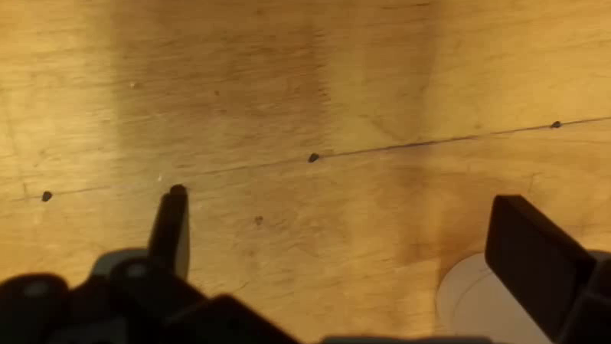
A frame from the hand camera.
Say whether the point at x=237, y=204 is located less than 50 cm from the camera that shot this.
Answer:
yes
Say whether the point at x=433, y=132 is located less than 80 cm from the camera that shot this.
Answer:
yes
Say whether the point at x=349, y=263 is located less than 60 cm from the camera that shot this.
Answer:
yes
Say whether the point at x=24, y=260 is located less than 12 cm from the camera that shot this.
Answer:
no
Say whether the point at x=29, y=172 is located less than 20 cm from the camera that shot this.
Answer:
no
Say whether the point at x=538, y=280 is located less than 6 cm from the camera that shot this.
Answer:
no
